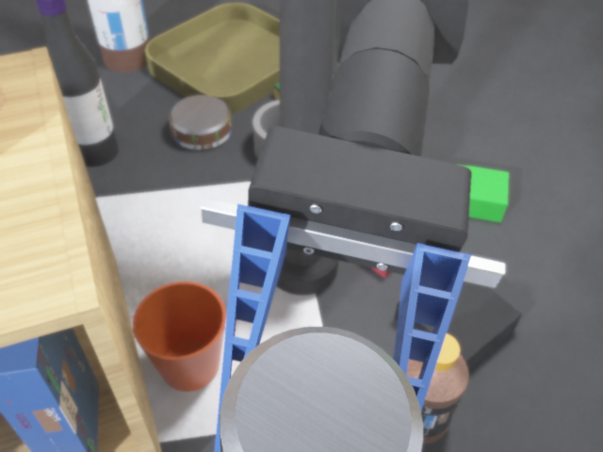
- Quick one: depth of the tray at 220,56?
- Looks like 1.029 meters.
- Give the depth of the bottle at 78,86 relative to the camera.
- Maybe 0.766 meters.
- nearer the camera? the cup at 182,332 or the can at 200,122
- The nearer one is the cup.
- Looking at this photo, what's the depth of the surface at 103,434?
- It's roughly 0.604 meters from the lens.
- What's the straight distance from the cup at 182,332 over to the tray at 220,56?
- That's roughly 0.523 meters.
- Which has the larger distance to the camera, the surface at 453,319 or the surface at 177,40?
- The surface at 177,40.
- How far off is the surface at 103,434 from the can at 200,122?
- The distance is about 0.430 meters.
